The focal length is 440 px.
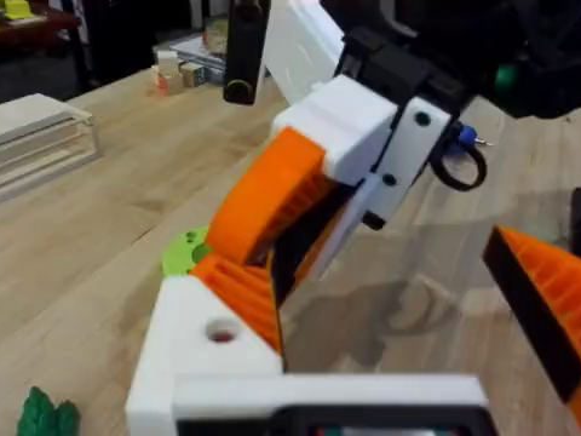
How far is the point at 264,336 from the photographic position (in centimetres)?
11.0

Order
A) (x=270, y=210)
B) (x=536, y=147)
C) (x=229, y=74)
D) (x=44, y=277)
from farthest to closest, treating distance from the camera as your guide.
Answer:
1. (x=536, y=147)
2. (x=44, y=277)
3. (x=229, y=74)
4. (x=270, y=210)

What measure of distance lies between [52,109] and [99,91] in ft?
0.659

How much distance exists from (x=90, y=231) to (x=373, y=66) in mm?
337

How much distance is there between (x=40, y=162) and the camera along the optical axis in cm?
49.7

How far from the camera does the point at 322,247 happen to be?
221 mm

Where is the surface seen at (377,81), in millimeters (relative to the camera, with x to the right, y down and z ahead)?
(40, -62, 204)

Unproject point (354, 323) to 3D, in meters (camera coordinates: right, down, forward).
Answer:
(0.052, 0.087, 0.360)

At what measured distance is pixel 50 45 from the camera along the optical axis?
3.269 m

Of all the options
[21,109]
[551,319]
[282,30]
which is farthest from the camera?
[21,109]

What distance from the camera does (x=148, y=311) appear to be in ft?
1.164

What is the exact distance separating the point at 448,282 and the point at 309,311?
13.6cm

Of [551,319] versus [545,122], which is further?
[545,122]

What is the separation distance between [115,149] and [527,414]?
0.514 meters

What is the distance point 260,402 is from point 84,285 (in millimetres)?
334

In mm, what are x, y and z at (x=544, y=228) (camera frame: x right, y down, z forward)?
(274, 11, 481)

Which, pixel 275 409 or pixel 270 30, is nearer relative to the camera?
pixel 275 409

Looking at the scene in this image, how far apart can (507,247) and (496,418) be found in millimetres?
200

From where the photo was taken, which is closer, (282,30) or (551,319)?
(551,319)

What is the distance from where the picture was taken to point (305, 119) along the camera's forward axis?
0.177 metres

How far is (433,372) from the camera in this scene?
1.080 feet

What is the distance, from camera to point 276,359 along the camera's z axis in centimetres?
10.1

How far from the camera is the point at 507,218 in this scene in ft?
1.612
